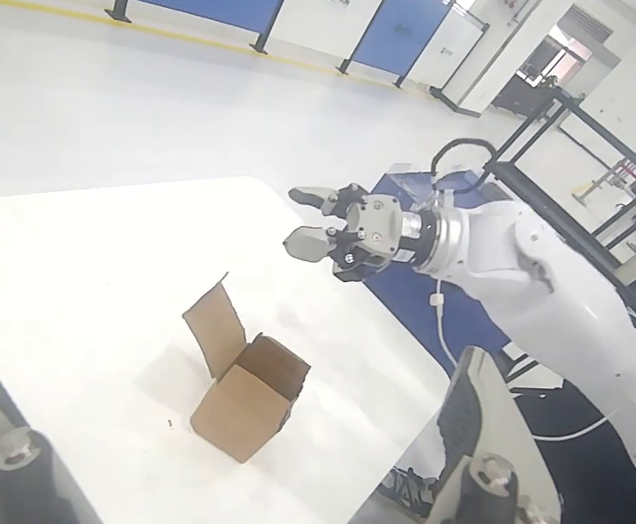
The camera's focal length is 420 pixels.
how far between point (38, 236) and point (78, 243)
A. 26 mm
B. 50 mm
B.
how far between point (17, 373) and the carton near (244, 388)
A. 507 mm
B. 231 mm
B.
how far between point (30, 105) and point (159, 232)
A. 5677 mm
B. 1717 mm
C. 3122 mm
B.
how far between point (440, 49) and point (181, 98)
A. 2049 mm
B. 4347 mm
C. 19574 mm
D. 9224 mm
B.
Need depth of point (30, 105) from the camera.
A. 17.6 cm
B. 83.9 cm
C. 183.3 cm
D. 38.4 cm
C.
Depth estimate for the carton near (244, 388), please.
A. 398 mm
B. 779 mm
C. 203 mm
A.
